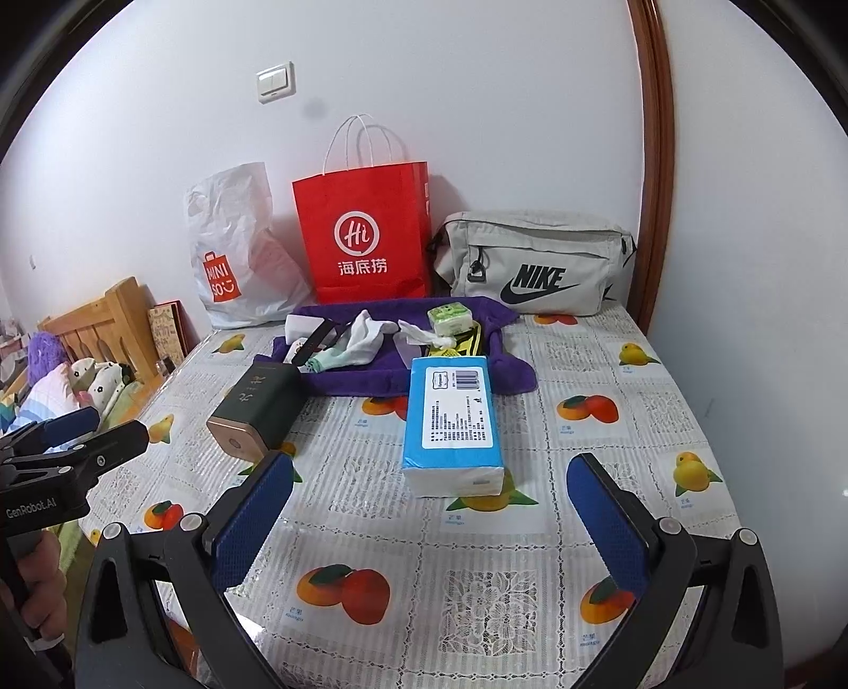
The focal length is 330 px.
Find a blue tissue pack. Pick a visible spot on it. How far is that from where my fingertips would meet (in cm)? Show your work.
Where the fingertips would meet: at (433, 450), depth ≈ 12.9 cm
Blue tissue pack: at (451, 445), depth ≈ 28.4 cm
Forward = object depth - fingertip depth = 28.4 - 12.9 = 15.5 cm
Right of the fingertips ≈ 1.7 cm
Down from the fingertips ≈ 3.9 cm
Total distance = √(forward² + right² + down²) = √(15.5² + 1.7² + 3.9²) = 16.1 cm
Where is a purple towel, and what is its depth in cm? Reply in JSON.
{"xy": [384, 376], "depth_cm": 40.7}
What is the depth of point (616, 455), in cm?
31.6
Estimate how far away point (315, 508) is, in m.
0.29
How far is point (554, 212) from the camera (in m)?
0.58
